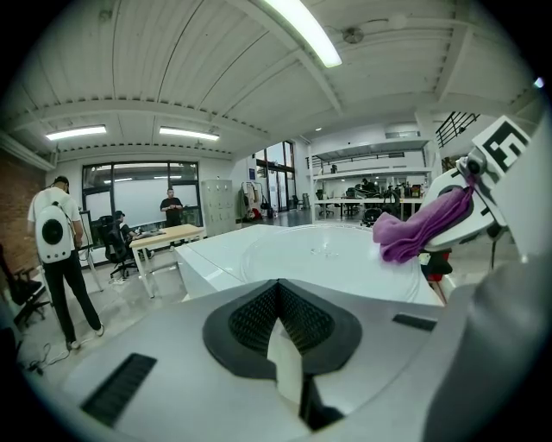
From where the picture was taken, the point at (242, 145) is about 3.86 m away.
Measured from the camera, the point at (175, 270) is 2.05 m away.
Depth-wise, the point at (307, 175) exceeds the point at (227, 161) by 1.14 m.
Depth comparison of the point at (335, 140) and the point at (158, 227): the farther is the point at (335, 140).
